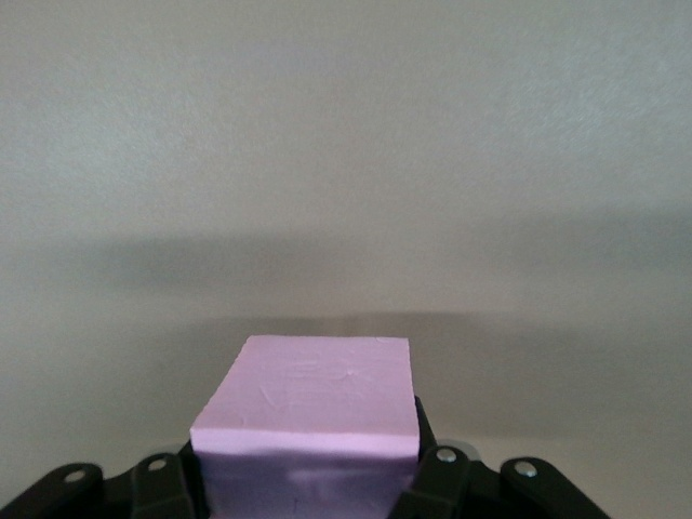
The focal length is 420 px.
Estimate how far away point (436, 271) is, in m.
0.226
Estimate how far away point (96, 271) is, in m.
0.245
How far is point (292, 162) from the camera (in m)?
0.222
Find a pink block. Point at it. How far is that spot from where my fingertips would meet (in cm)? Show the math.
Where the fingertips would meet: pixel (321, 413), depth ~ 16.4 cm
Pink block: pixel (306, 433), depth ~ 10.8 cm
Forward = object depth - fingertip depth = 10.8 - 16.4 = -5.6 cm
Right of the fingertips ~ 0.0 cm
Down from the fingertips ~ -1.5 cm
Straight-line distance = sqrt(forward**2 + right**2 + down**2) = sqrt((-5.6)**2 + 0.0**2 + (-1.5)**2) = 5.8 cm
